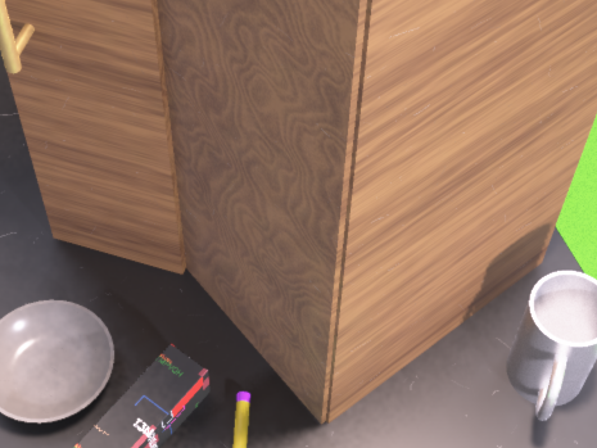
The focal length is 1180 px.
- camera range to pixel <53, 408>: 38.9 in
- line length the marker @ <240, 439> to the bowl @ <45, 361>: 7.2 in
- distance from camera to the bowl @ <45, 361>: 39.9 in
